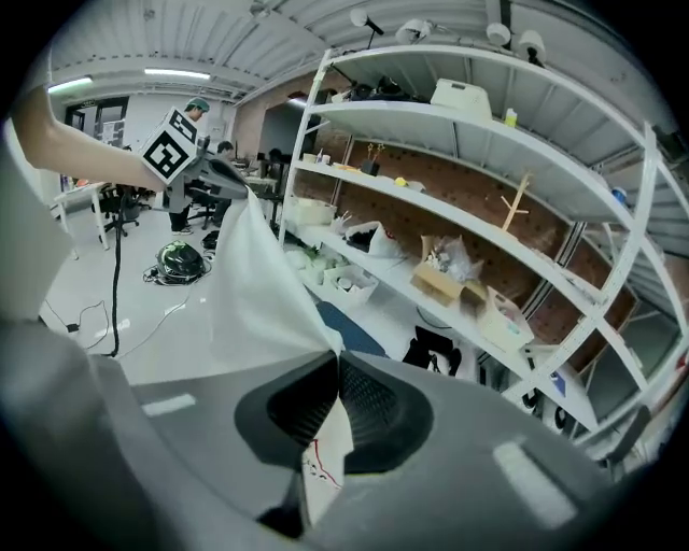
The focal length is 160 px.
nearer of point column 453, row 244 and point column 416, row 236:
point column 453, row 244
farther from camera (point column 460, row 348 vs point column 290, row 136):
point column 290, row 136
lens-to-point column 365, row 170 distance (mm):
932
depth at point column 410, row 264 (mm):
1060
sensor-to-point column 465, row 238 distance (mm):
1030
